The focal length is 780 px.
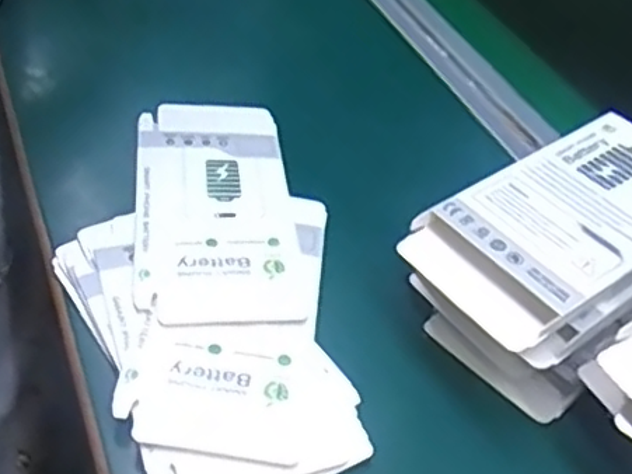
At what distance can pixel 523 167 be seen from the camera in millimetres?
408

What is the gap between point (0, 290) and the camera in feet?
2.287

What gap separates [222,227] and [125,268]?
0.192ft

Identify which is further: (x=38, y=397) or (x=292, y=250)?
(x=38, y=397)

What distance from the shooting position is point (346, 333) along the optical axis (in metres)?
0.401

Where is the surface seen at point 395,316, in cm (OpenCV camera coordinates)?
(4.0, 4.1, 41.6)

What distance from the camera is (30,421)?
81.5 cm

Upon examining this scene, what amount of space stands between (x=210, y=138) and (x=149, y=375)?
0.573 ft

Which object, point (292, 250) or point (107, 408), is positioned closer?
point (107, 408)

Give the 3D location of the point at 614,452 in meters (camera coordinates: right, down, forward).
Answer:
(0.135, 0.099, 0.382)

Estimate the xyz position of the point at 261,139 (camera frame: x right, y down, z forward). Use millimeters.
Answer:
(-35, -62, 494)

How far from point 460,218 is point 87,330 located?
0.192 m

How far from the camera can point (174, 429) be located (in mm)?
349

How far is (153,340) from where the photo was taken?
0.380 m

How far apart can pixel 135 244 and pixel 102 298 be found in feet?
0.118

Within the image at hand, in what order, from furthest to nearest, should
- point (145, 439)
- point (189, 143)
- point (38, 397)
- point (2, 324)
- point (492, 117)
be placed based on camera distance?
point (38, 397) → point (2, 324) → point (492, 117) → point (189, 143) → point (145, 439)

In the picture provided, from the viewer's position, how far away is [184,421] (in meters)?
0.352

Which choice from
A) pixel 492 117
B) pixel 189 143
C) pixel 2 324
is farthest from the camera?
pixel 2 324

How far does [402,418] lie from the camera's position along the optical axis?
38.2cm

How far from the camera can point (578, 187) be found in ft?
1.314

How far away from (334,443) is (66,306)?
0.158 m

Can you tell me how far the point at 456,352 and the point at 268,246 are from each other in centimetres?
11.1

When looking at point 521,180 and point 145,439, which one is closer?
point 145,439
